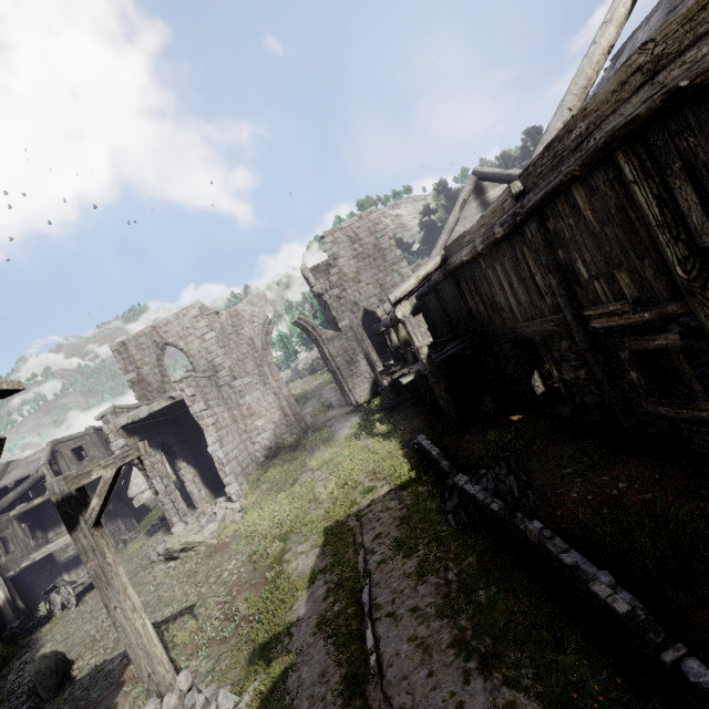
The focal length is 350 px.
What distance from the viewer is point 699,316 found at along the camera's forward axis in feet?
15.5

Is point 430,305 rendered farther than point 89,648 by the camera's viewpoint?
Yes

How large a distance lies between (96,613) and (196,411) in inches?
321

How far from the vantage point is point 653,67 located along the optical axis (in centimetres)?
405

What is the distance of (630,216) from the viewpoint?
511 centimetres

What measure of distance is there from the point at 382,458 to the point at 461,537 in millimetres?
5725

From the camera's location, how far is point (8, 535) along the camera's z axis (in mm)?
19203

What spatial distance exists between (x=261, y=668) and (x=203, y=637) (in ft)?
8.41

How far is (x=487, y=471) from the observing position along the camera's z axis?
867 centimetres

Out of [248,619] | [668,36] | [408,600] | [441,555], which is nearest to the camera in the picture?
[668,36]

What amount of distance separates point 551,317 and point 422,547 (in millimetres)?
5597

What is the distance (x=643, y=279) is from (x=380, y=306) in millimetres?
11264

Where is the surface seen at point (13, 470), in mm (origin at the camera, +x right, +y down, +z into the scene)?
(-20450, 6950, 21281)

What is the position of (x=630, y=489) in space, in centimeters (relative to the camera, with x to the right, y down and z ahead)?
(476, 232, 611)

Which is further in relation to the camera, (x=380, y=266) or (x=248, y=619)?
(x=380, y=266)

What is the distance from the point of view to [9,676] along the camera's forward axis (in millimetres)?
12422

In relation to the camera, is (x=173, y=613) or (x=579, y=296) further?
(x=173, y=613)

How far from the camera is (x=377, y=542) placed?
8.16m

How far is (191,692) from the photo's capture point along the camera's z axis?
5426 millimetres

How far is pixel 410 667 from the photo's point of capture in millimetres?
4965

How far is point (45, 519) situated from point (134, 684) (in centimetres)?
2043

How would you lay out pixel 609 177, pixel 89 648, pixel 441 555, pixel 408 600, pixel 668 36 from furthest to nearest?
1. pixel 89 648
2. pixel 441 555
3. pixel 408 600
4. pixel 609 177
5. pixel 668 36

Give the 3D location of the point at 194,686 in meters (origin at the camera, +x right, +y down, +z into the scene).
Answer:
(-2.50, 5.18, 5.54)
